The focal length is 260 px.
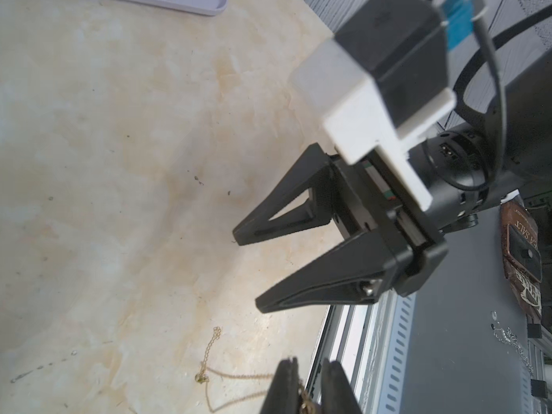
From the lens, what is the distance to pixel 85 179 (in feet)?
0.791

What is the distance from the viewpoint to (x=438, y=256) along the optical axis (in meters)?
0.125

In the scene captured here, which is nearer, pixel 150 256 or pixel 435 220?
pixel 435 220

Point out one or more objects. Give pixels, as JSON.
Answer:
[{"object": "jewelry chain", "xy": [206, 360]}]

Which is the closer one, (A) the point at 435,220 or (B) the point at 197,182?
(A) the point at 435,220

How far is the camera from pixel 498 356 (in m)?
0.457

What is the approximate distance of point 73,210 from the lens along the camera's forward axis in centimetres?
23.1

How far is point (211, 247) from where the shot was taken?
0.273 metres

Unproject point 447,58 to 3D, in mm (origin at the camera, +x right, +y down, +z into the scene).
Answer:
(54, -44, 80)

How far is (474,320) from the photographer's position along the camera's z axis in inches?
17.72

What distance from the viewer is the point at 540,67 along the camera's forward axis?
11.3 centimetres

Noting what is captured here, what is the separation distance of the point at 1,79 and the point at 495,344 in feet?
2.489

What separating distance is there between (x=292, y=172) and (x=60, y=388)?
0.216m

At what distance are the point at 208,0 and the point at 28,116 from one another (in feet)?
0.792

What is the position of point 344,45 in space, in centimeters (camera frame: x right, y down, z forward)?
(2.2, -4.7, 8.1)

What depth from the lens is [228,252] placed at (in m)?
0.280

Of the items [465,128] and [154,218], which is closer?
[465,128]

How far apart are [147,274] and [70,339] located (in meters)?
0.063
